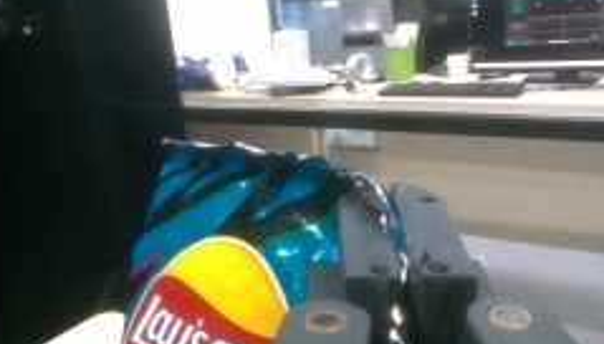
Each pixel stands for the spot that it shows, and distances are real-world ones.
The Euclidean distance from point column 489, row 241 to point column 178, row 24 measures 162 centimeters.
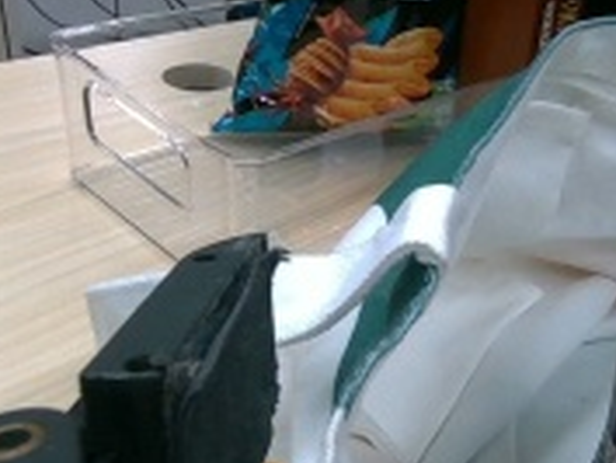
The Euclidean distance from point column 151, row 259 to point column 165, row 433 measures 30 centimeters.
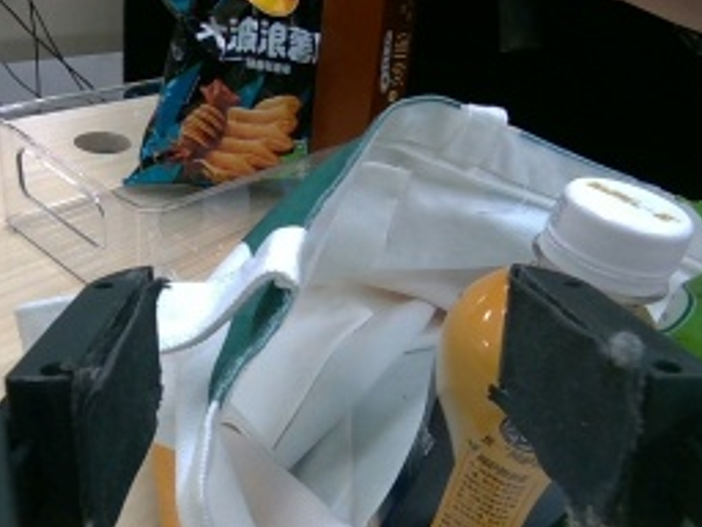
The Euclidean distance from point column 593, row 399 to point column 64, row 459 measures 7 centimeters.
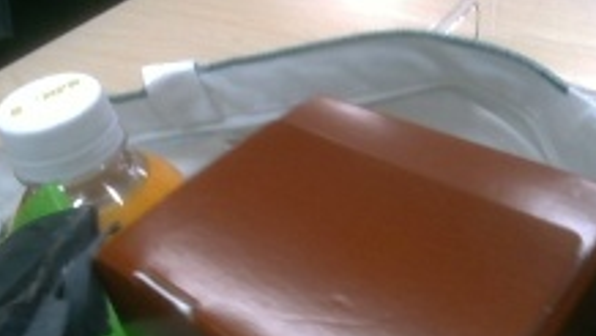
The Euclidean distance from point column 252, row 312 to point column 181, row 282 measures 1 centimeter.
